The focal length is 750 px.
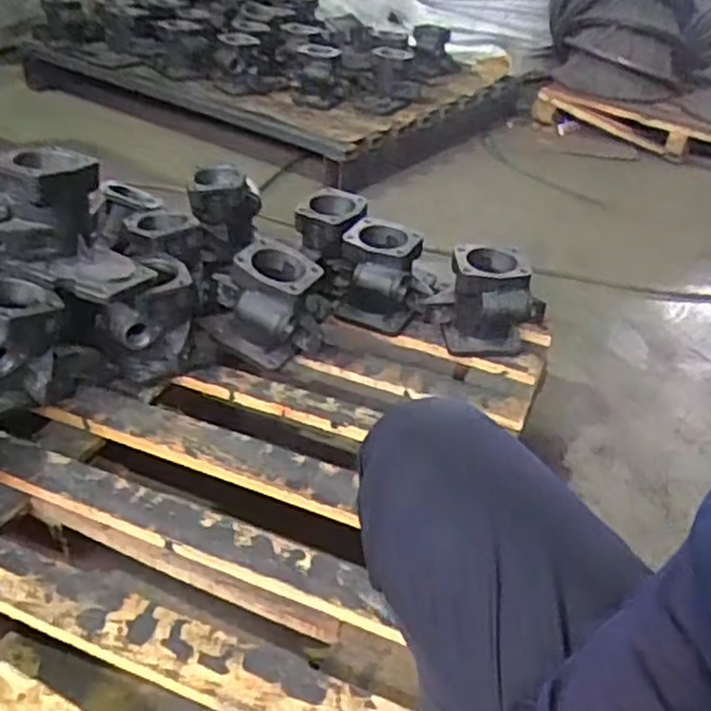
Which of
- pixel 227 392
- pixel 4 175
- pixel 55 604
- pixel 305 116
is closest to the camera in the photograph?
pixel 55 604

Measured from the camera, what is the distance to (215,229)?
119.0cm

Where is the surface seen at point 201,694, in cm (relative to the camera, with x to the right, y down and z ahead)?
(-13.3, 29.4, 65.5)

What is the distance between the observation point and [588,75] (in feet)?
6.64

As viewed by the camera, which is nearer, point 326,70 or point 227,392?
point 227,392

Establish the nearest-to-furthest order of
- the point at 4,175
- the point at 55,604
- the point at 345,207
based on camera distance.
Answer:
the point at 55,604, the point at 4,175, the point at 345,207

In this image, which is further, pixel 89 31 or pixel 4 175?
pixel 89 31

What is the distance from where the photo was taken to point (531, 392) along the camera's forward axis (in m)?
1.04

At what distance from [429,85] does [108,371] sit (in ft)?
4.53

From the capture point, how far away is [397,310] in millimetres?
1127

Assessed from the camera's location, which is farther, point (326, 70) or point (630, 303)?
point (326, 70)

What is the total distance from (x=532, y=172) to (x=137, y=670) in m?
1.68

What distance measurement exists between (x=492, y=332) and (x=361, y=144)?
89.8 cm

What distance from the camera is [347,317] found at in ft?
3.74

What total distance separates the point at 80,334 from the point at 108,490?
0.32 m

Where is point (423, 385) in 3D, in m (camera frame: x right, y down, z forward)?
(0.094, 0.041, 1.031)

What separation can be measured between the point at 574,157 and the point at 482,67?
0.42 metres

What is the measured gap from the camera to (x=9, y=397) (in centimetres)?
91.7

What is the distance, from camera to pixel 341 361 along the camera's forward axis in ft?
3.53

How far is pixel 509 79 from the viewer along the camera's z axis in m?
2.21

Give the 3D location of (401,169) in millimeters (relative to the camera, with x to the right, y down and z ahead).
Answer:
(119, -474, 1926)

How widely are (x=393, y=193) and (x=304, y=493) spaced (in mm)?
1142

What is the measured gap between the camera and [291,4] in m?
2.28
